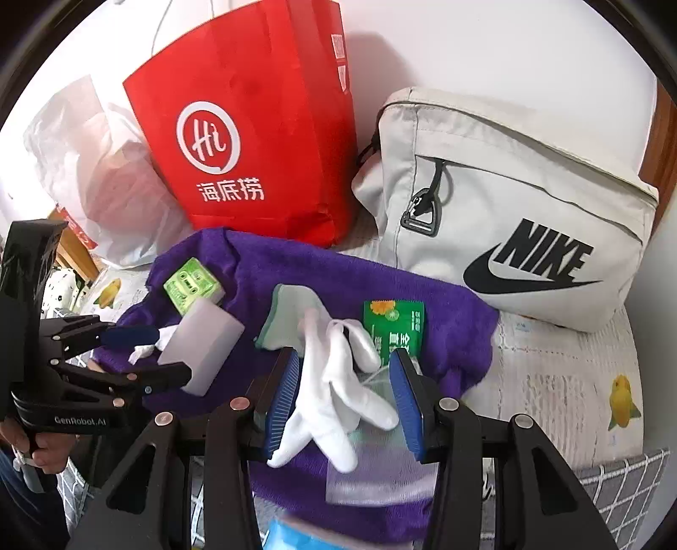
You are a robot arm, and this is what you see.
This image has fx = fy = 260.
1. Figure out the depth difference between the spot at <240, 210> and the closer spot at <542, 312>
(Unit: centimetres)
7.5 cm
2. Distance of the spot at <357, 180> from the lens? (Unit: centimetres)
24.9 cm
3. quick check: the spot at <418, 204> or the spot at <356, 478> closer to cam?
The spot at <356, 478>
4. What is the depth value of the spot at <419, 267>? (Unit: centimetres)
22.5 cm
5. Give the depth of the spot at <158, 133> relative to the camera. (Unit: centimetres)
20.0 cm
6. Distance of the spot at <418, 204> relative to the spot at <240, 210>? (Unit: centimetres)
19.2 cm
